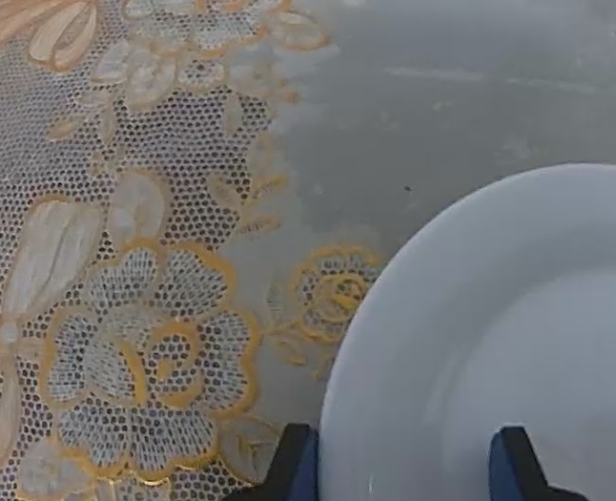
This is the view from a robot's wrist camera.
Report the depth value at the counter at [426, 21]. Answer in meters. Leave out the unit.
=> 0.174
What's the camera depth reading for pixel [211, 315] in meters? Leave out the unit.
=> 0.142
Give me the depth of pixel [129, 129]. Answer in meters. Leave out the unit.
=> 0.163
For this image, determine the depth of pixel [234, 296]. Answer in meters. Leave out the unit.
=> 0.144
